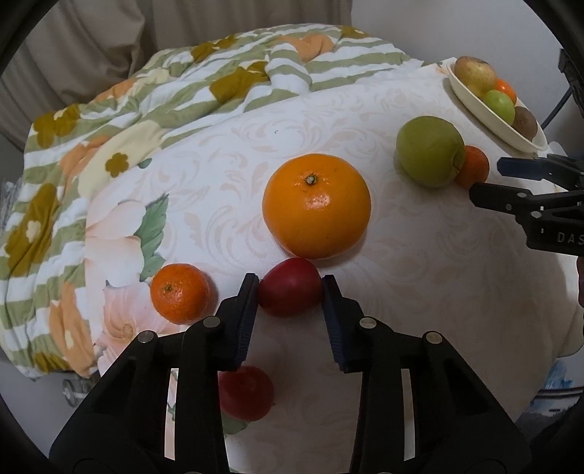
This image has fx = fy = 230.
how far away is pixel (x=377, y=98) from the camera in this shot 0.206 m
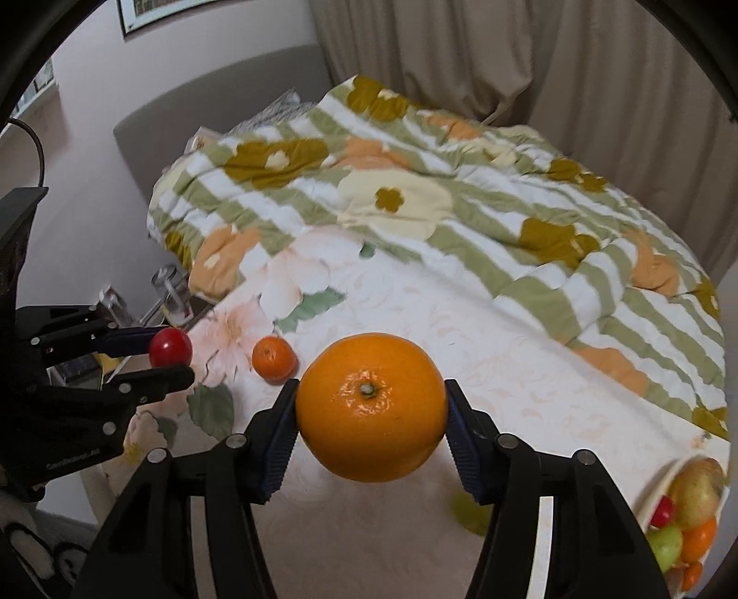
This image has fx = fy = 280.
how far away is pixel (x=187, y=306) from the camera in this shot 1.013 m
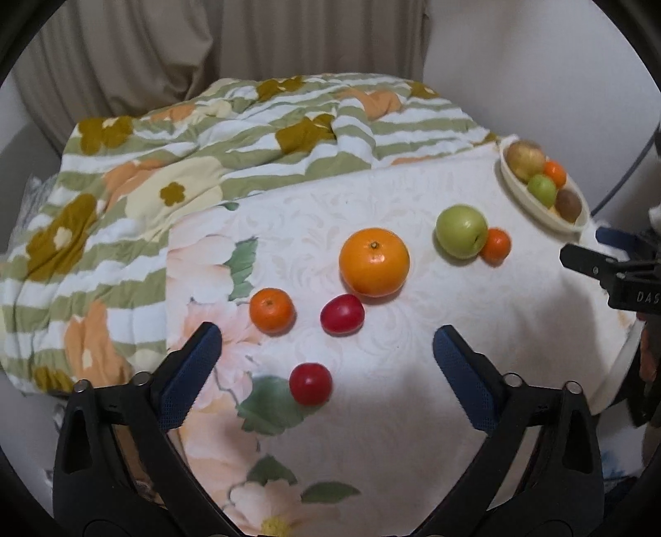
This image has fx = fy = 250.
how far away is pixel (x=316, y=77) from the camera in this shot 0.958 m
